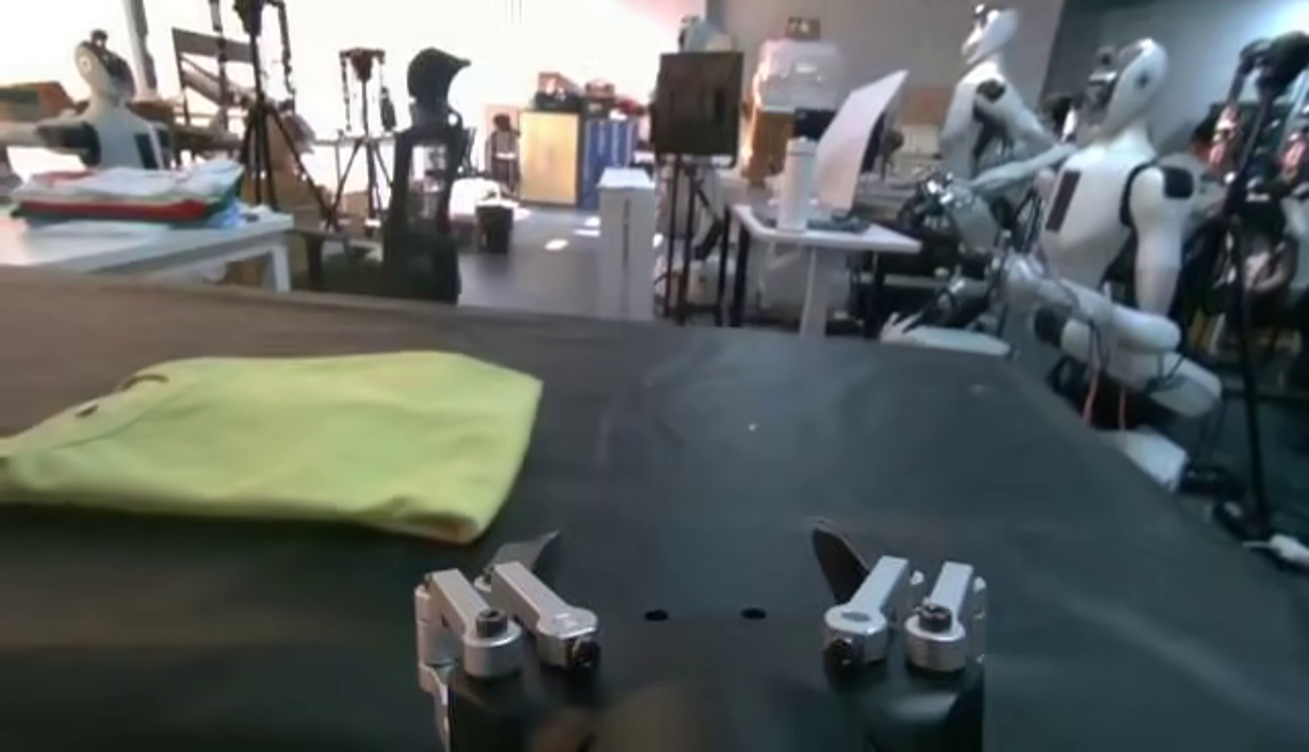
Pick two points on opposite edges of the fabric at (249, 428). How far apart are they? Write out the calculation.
True size ≈ 27.2 cm
Endpoints: (65, 411), (521, 454)
Size in the image = √((521 - 65)² + (454 - 411)²) = 458 px
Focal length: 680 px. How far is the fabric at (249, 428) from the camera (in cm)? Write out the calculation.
Depth = focal length · true size / size in the image = 680 · 27.2 / 458 = 40.4 cm
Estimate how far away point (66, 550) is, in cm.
32.4
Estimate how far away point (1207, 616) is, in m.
0.338
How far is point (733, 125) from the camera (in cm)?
216.9
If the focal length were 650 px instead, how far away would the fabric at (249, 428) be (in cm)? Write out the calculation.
Depth = focal length · true size / size in the image = 650 · 27.2 / 458 = 38.6 cm
